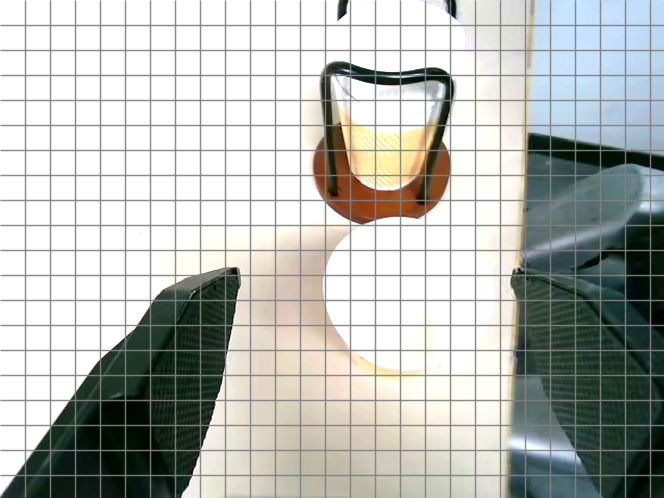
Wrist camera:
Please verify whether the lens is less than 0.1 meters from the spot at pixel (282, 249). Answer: no
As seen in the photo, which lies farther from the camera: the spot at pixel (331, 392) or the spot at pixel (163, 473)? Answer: spot at pixel (331, 392)
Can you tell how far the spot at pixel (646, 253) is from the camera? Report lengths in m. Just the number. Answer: 0.348
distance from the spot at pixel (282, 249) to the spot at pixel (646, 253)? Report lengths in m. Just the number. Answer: 0.312
